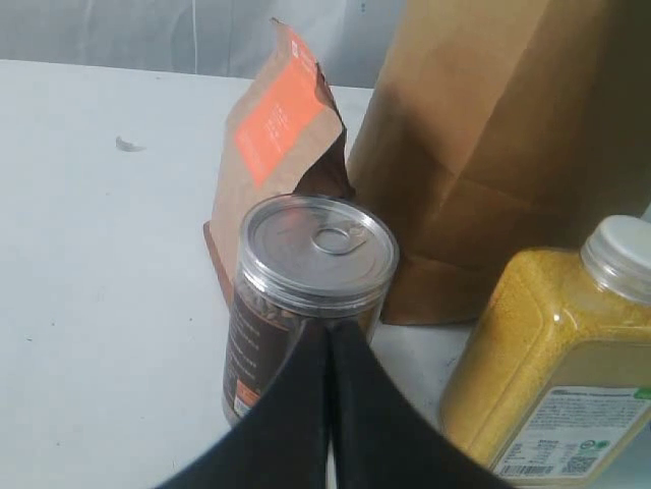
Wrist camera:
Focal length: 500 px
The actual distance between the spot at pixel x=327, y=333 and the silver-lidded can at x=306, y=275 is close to 103 mm.
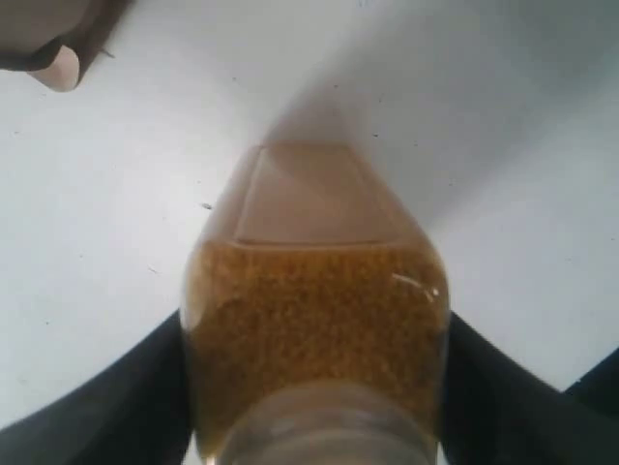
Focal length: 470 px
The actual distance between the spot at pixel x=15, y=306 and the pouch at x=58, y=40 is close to 136 mm.
